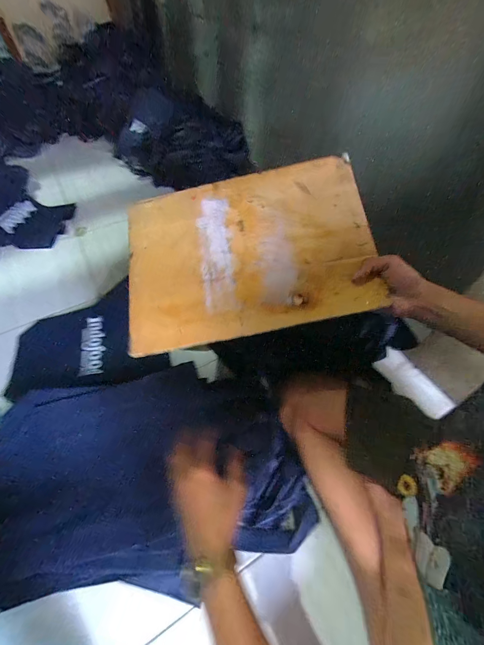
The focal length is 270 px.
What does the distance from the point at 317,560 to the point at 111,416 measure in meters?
0.47

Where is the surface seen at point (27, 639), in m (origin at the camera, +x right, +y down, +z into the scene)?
(-0.359, 0.529, 0.458)

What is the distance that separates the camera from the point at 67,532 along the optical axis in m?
0.45

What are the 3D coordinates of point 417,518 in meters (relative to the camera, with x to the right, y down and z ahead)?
(0.216, 0.241, 0.337)

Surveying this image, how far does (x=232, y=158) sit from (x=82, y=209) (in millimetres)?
692

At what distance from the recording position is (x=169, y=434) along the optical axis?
1.807 ft

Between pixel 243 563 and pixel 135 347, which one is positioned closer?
pixel 135 347

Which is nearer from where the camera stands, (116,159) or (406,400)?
(406,400)

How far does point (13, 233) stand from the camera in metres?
1.06

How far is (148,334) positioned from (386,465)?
1.552ft

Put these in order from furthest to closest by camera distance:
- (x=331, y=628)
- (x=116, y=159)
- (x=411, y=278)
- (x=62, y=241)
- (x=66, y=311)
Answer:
(x=116, y=159) → (x=62, y=241) → (x=66, y=311) → (x=331, y=628) → (x=411, y=278)

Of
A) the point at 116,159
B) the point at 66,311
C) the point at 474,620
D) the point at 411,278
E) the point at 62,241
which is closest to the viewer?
the point at 474,620

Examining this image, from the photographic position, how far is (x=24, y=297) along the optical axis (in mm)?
907

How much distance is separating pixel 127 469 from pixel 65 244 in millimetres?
905

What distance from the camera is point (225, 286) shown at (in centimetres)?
43.4

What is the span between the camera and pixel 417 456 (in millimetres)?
361

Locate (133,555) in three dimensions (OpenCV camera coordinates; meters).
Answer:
(-0.175, 0.376, 0.443)

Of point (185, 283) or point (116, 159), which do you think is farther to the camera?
point (116, 159)

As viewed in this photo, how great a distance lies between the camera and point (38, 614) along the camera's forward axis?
1.578 feet

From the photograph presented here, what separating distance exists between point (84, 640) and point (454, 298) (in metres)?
0.83

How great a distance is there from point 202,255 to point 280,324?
0.17 meters

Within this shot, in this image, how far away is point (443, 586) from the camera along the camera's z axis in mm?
269

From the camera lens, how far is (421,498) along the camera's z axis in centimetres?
34.1
